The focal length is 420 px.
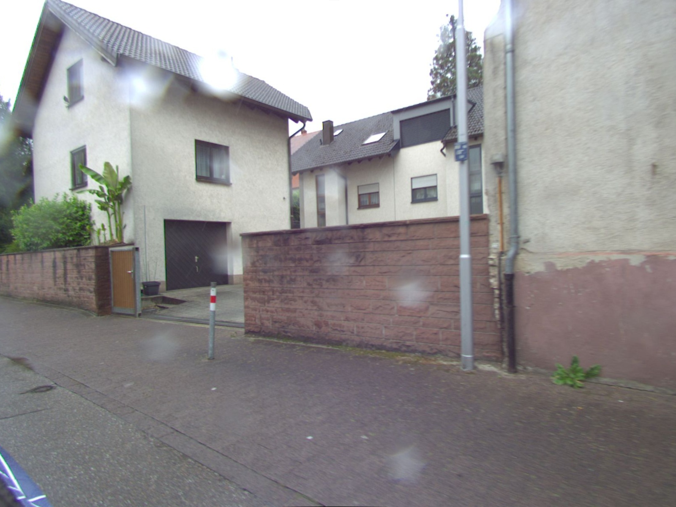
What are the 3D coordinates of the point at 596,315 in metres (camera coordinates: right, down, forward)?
(2.46, 0.57, 4.01)

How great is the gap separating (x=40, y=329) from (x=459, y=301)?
28.7 ft

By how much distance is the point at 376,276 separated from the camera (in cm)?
565

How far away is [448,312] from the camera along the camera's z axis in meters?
5.10

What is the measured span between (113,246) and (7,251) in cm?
804

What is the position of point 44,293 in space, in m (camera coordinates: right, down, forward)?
(-8.65, 1.14, 12.44)

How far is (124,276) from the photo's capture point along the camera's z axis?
398 inches

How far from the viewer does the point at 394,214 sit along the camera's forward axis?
2233 centimetres

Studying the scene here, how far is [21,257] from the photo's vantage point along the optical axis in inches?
542

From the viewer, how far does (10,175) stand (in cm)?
1624

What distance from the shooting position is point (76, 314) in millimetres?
10600

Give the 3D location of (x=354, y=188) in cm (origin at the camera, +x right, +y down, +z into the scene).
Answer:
(94, -360, 2395)

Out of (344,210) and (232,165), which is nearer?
(232,165)

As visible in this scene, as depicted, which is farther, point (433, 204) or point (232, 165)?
point (433, 204)

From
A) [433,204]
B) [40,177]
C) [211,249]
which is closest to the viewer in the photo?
[211,249]

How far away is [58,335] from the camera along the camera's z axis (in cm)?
821

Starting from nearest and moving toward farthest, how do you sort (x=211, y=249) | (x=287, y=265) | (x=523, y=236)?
(x=523, y=236)
(x=287, y=265)
(x=211, y=249)

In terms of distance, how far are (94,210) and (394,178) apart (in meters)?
14.2

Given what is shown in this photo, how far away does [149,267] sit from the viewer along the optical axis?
1212 cm

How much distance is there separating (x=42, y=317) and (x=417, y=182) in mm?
16661

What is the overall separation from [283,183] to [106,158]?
6.14 meters

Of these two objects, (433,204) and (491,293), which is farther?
(433,204)

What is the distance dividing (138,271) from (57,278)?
3.63 metres
